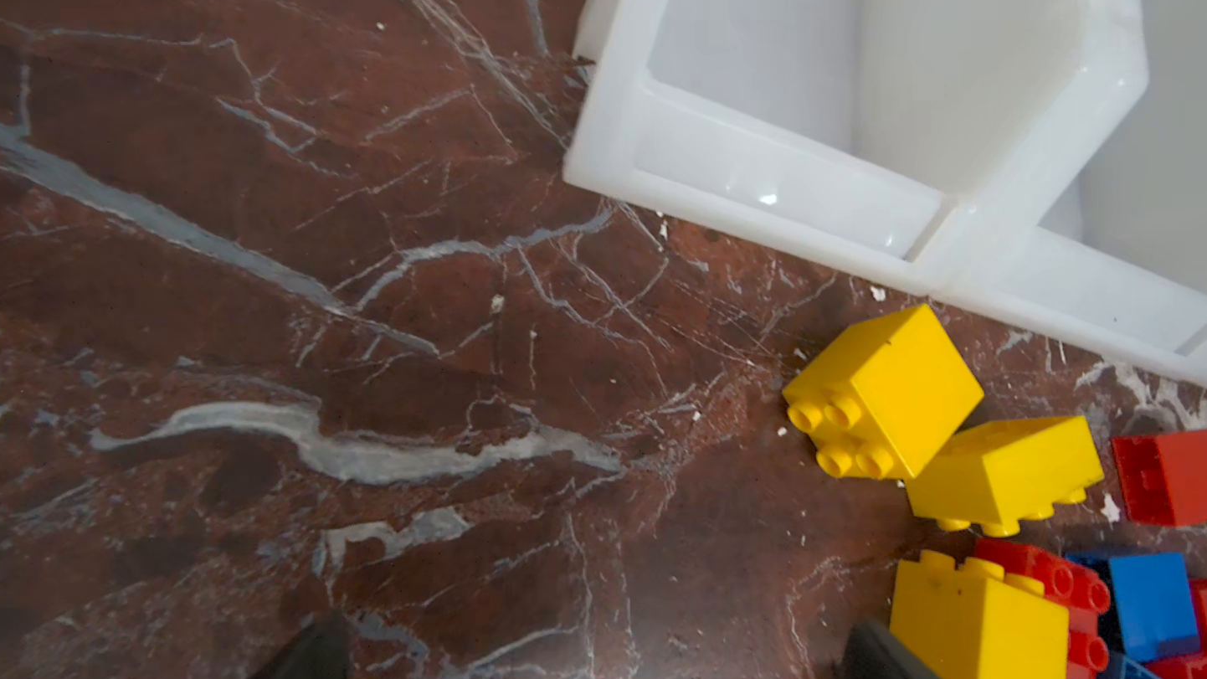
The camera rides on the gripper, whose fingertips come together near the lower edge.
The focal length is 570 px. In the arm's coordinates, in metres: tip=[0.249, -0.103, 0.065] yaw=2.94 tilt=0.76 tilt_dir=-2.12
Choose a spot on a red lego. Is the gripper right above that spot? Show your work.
Red lego: pixel (1173, 469)
Going straight down, the gripper lands at: (517, 591)
Error right in the image: about 0.248 m
Error up in the image: about 0.028 m
Image right, in the arm's axes = (cos(yaw), sin(yaw)) = (cos(2.94), sin(2.94)) = (-0.980, 0.200)
Image up, in the arm's axes = (-sin(yaw), cos(yaw)) = (-0.200, -0.980)
Move = error right * image right + error up * image up = 0.248 * (-0.980, 0.200) + 0.028 * (-0.200, -0.980) = (-0.249, 0.022) m
Goal = tip + move = (0.249, -0.103) + (-0.249, 0.022) = (0.000, -0.081) m
Length of the move = sqrt((-0.249)^2 + 0.022^2) = 0.250 m
Lined up (within 0.02 m)? 0.250 >= 0.02, so no
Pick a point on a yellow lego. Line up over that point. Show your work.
Yellow lego: pixel (883, 395)
Going straight down, the gripper lands at: (517, 591)
Error right in the image: about 0.095 m
Error up in the image: about 0.048 m
Image right, in the arm's axes = (cos(yaw), sin(yaw)) = (cos(2.94), sin(2.94)) = (-0.980, 0.200)
Image up, in the arm's axes = (-sin(yaw), cos(yaw)) = (-0.200, -0.980)
Move = error right * image right + error up * image up = 0.095 * (-0.980, 0.200) + 0.048 * (-0.200, -0.980) = (-0.103, -0.028) m
Goal = tip + move = (0.249, -0.103) + (-0.103, -0.028) = (0.146, -0.131) m
Length of the move = sqrt((-0.103)^2 + (-0.028)^2) = 0.107 m
Lined up before moving (within 0.02 m)? 0.107 >= 0.02, so no
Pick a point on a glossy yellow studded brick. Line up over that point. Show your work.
Glossy yellow studded brick: pixel (978, 622)
Going straight down, the gripper lands at: (517, 591)
Error right in the image: about 0.125 m
Error up in the image: about -0.010 m
Image right, in the arm's axes = (cos(yaw), sin(yaw)) = (cos(2.94), sin(2.94)) = (-0.980, 0.200)
Image up, in the arm's axes = (-sin(yaw), cos(yaw)) = (-0.200, -0.980)
Move = error right * image right + error up * image up = 0.125 * (-0.980, 0.200) + (-0.010) * (-0.200, -0.980) = (-0.120, 0.035) m
Goal = tip + move = (0.249, -0.103) + (-0.120, 0.035) = (0.129, -0.068) m
Length of the move = sqrt((-0.120)^2 + 0.035^2) = 0.125 m
Lined up before moving (within 0.02 m)? 0.125 >= 0.02, so no
